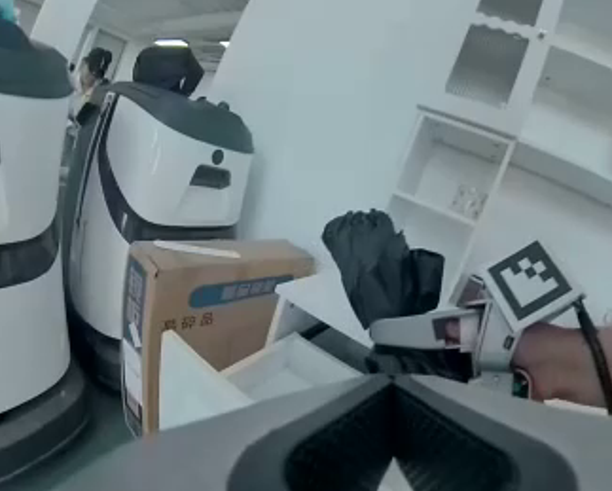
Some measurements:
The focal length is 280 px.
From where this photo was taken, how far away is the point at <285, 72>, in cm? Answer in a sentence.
The point at <285, 72> is at a depth of 128.2 cm.

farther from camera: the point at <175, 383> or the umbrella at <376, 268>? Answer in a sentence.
Out of the point at <175, 383> and the umbrella at <376, 268>, the one further from the camera is the point at <175, 383>.

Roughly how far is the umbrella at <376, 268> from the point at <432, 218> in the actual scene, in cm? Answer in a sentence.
Taking depth into account, the umbrella at <376, 268> and the point at <432, 218> are 74.8 cm apart.

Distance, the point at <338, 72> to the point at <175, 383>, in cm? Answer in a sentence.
In the real scene, the point at <338, 72> and the point at <175, 383> are separated by 122.5 cm, point to point.

